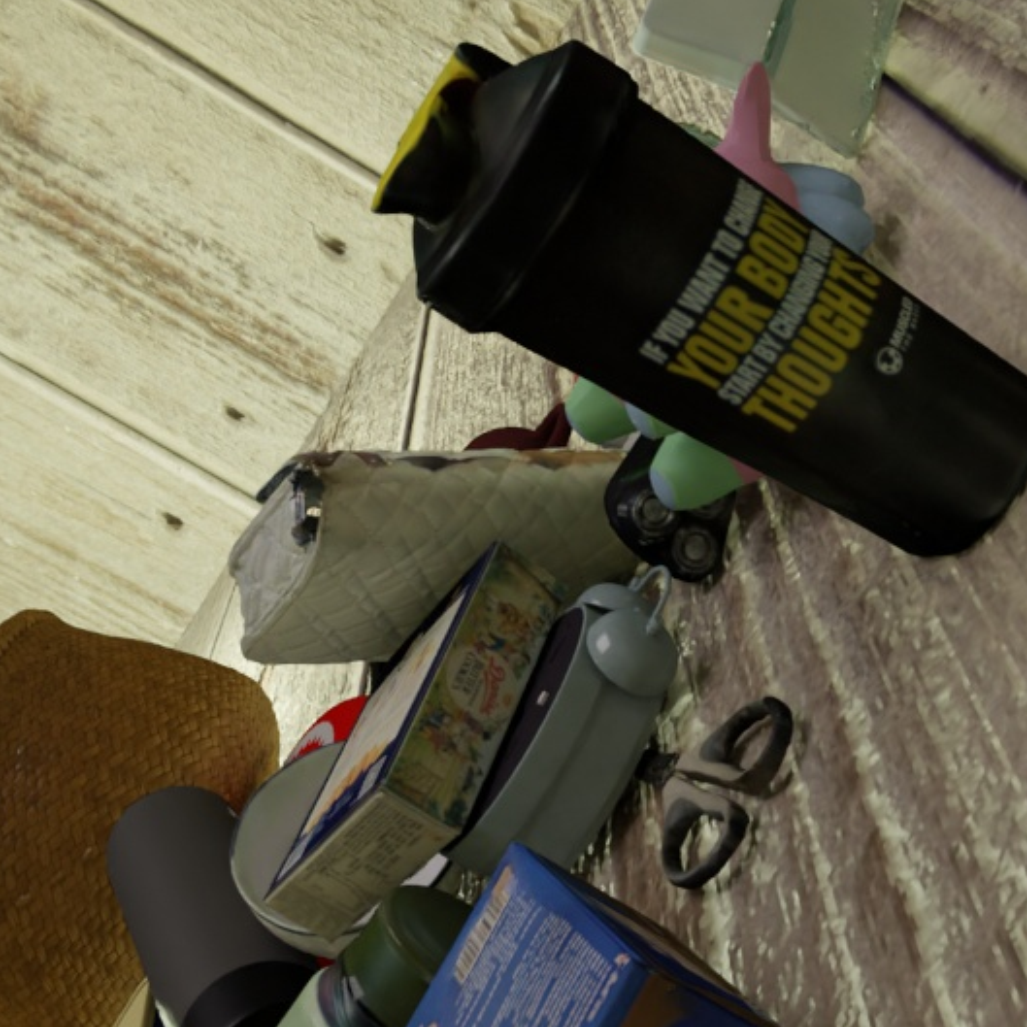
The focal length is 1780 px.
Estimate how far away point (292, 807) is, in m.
0.854
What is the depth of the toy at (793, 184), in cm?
77.0
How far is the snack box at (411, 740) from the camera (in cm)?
80.1
